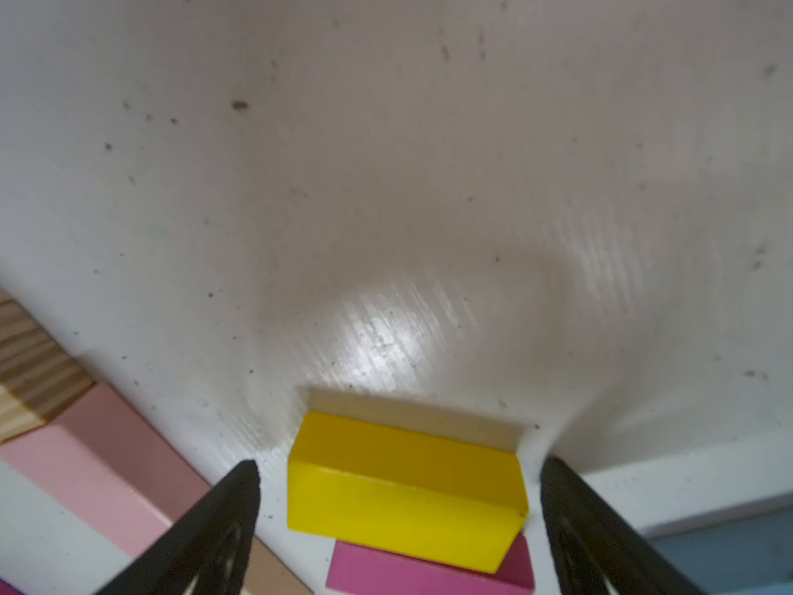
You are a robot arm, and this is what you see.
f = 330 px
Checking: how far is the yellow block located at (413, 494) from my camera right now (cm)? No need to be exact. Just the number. 8
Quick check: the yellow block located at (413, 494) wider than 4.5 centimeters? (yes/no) no
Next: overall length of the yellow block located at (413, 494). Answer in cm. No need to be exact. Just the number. 6
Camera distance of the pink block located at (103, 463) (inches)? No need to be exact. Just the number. 4
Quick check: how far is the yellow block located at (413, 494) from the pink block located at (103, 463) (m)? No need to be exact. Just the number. 0.09
